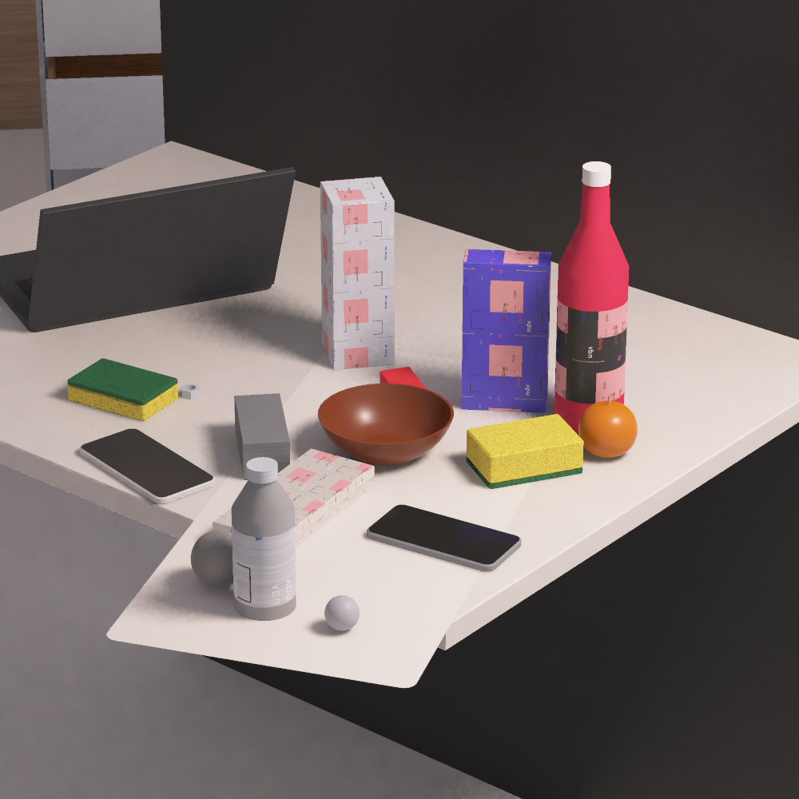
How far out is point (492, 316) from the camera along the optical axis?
3252mm

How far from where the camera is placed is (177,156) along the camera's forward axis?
398.7 centimetres

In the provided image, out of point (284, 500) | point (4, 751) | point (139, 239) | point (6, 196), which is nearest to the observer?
point (284, 500)

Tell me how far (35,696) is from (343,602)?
151.0 centimetres

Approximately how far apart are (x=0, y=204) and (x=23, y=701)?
1863 mm

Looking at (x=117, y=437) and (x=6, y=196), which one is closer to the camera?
(x=117, y=437)

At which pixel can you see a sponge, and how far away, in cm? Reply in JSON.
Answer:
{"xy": [122, 389], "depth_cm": 329.4}

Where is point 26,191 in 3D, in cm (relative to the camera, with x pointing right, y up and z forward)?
(-74.9, 41.8, 598.2)

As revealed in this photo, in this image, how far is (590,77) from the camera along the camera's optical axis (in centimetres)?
353.3

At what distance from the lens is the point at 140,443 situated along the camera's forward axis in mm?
3216

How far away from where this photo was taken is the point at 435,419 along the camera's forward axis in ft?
10.598

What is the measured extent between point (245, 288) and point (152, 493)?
52.6 centimetres

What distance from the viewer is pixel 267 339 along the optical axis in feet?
11.383

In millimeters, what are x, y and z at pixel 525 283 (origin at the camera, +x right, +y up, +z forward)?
(137, 126, 3231)

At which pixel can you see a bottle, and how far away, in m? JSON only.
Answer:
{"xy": [591, 306], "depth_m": 3.178}

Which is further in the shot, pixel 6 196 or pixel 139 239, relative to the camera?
pixel 6 196

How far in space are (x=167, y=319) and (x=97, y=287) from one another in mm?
99

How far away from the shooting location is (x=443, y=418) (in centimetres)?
321.6

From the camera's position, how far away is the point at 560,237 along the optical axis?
11.976 feet
